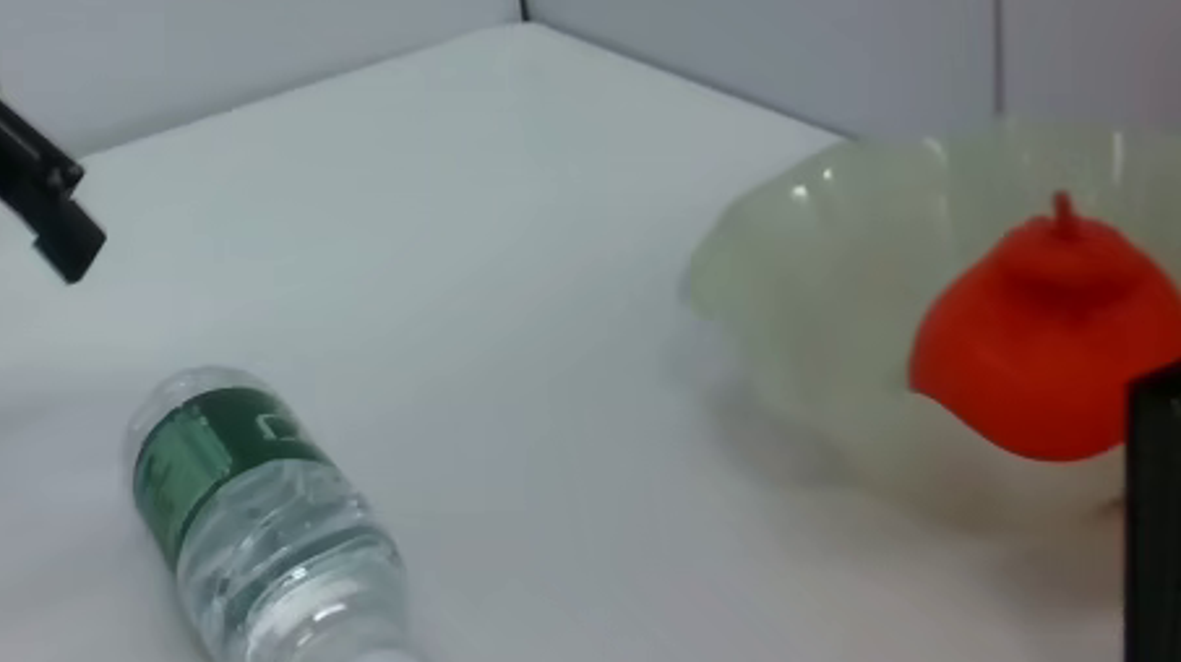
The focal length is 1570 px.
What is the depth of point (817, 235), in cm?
57.5
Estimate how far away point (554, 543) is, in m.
0.505
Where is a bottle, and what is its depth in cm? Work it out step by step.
Position in the image: (285, 561)
Opposite edges: (206, 646), (380, 526)
Apparent size = sqrt((380 - 206)^2 + (646 - 526)^2) = 211 px
Actual size: about 5.9 cm
Depth = focal length * actual size / apparent size = 1570 * 5.9 / 211 = 43.9 cm
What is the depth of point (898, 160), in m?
0.591
